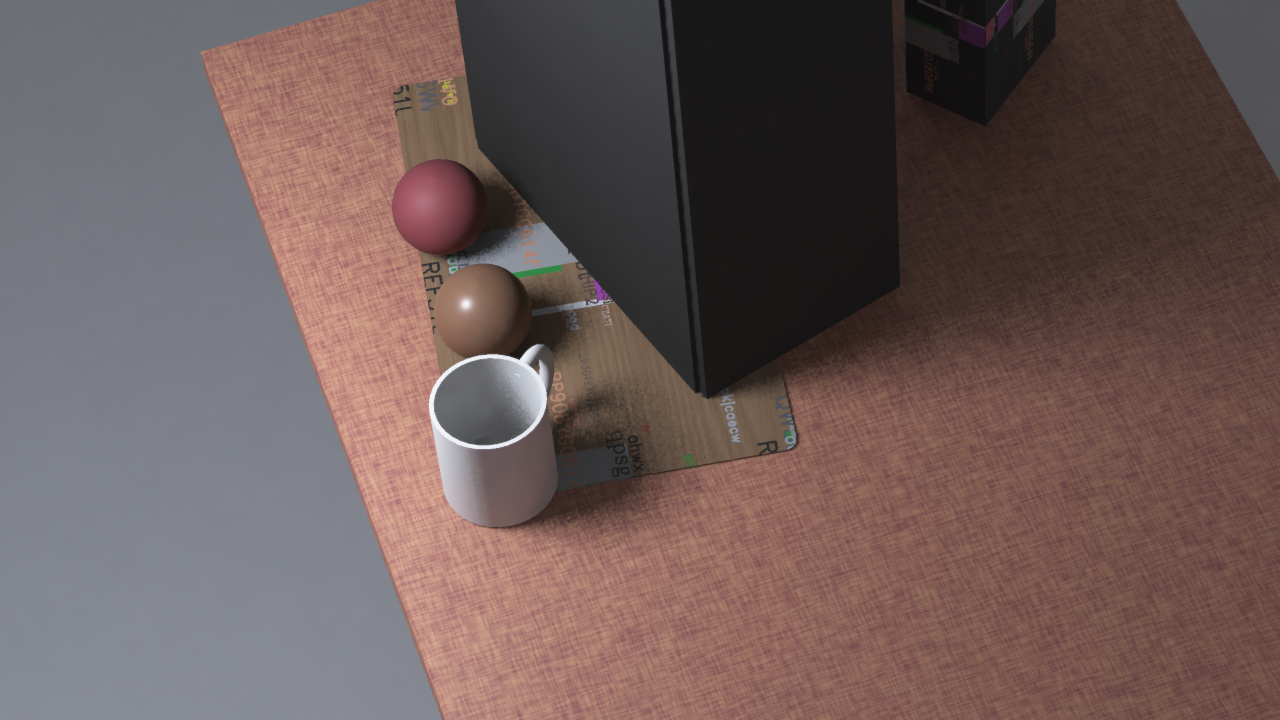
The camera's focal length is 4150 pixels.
1. what depth is the ball at (x=439, y=207) at
Give it in metres.
2.85m
2. what depth is point (x=681, y=335) at
Give it in metres.
2.77m
3. what depth is the mug at (x=496, y=437) at
Give it in metres.
2.79m
4. what depth is point (x=569, y=269) at
Give it in metres.
2.88m
5. what depth is point (x=1000, y=95) at
Give it in metres.
2.94m
6. what depth is point (x=744, y=87) at
Give it in metres.
2.59m
7. Any idea how far point (x=681, y=335) is from the mug at (x=496, y=437) in metres?
0.14m
8. Is distance camera to point (x=1050, y=536) smaller than 1m? Write 1 for yes and 0 for no.
0
